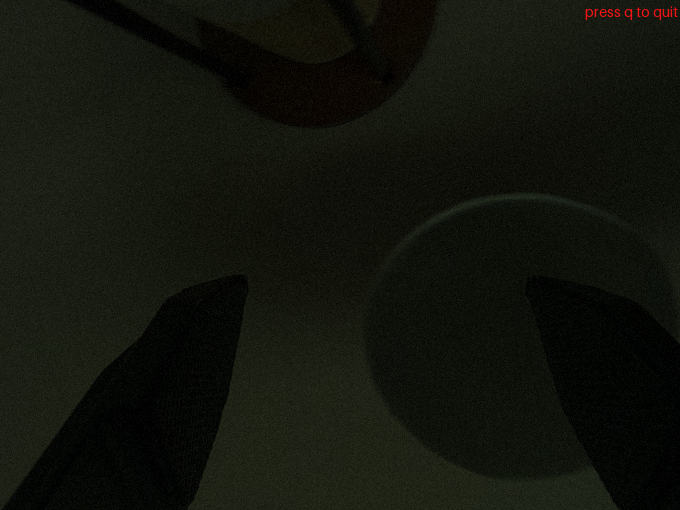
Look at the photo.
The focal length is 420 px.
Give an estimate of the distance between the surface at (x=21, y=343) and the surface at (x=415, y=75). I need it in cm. 25.9
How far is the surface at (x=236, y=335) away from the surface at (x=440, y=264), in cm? 10.3
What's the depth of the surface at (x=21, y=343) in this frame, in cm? 24.0
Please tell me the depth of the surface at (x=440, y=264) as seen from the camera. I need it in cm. 17.4
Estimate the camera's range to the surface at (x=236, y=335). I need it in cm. 9.6
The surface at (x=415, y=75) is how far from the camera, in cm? 17.2
